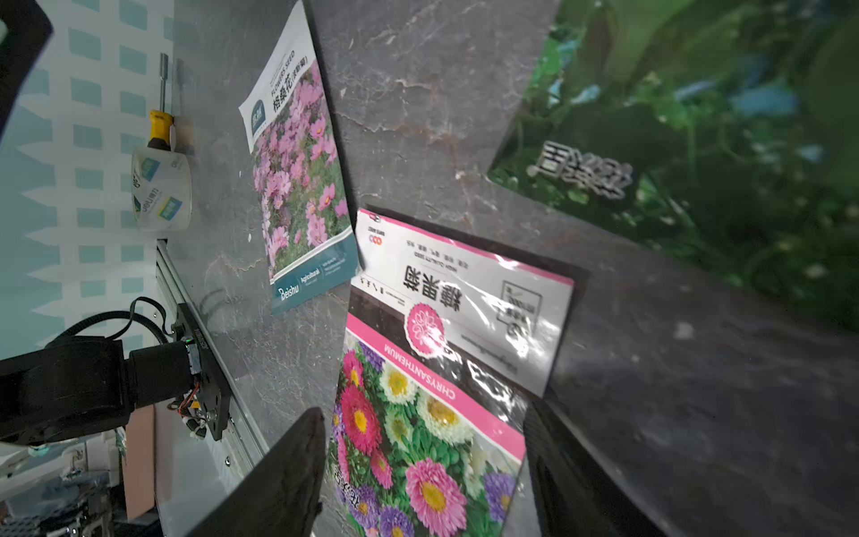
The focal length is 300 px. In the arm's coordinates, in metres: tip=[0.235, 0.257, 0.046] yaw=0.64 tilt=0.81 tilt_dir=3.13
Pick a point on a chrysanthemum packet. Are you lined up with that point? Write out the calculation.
Chrysanthemum packet: pixel (432, 372)
Where the gripper would land if lowered straight down: (482, 392)
Gap right in the picture: about -0.025 m
Gap up in the picture: about 0.001 m
Picture right, in the arm's axes = (cos(yaw), sin(yaw)) = (cos(0.64), sin(0.64)) = (0.802, 0.597)
Picture up, in the arm's axes = (-sin(yaw), cos(yaw)) = (-0.597, 0.802)
Move = gap right * picture right + gap up * picture up = -0.025 * (0.802, 0.597) + 0.001 * (-0.597, 0.802) = (-0.021, -0.014) m
Target = tip + move = (0.235, 0.257) + (-0.021, -0.014) = (0.214, 0.243) m
Length of the move = sqrt((-0.021)^2 + (-0.014)^2) = 0.025 m
Lined up (within 0.02 m)? 0.025 >= 0.02, so no
